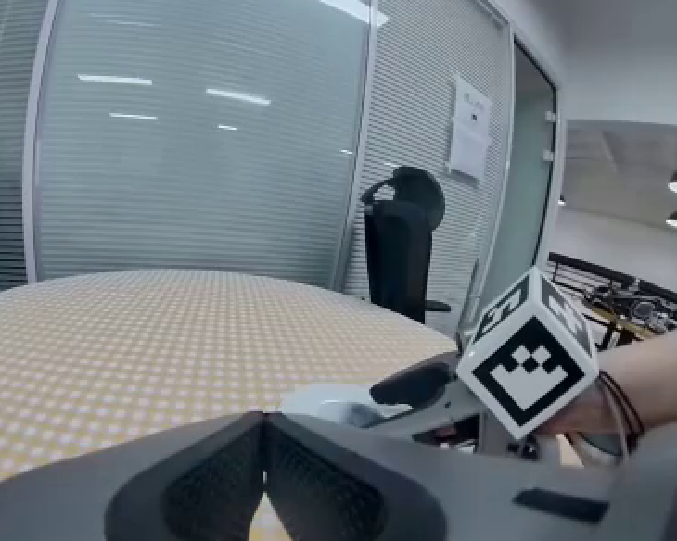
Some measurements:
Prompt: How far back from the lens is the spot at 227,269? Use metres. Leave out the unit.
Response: 0.879

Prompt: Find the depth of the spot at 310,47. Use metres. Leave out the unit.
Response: 0.840

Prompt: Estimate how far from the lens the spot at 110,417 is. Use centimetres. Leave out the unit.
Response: 18.8

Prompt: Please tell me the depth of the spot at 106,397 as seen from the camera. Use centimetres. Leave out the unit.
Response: 20.9

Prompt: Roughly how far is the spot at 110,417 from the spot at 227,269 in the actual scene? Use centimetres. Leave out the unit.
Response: 72.4

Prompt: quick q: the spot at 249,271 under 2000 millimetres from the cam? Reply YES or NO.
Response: YES

